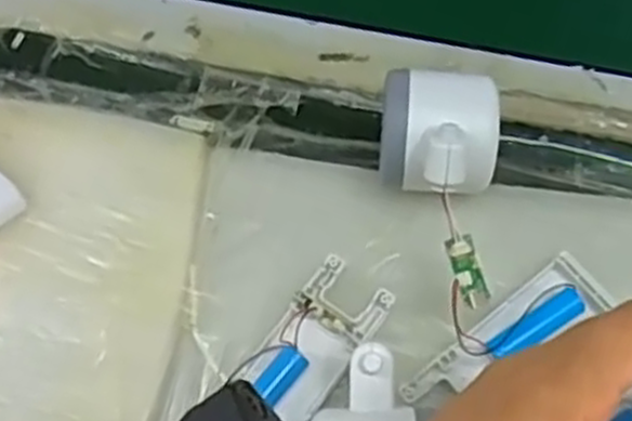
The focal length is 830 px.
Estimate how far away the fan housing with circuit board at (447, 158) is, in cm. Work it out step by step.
Edge pixels: (482, 75), (465, 303)
Physical size ~ 10.7 cm
Size in pixels = sqrt((482 - 465)**2 + (303 - 75)**2) = 229 px
Depth = focal length * physical size / size in pixels = 830 * 10.7 / 229 = 38.8 cm
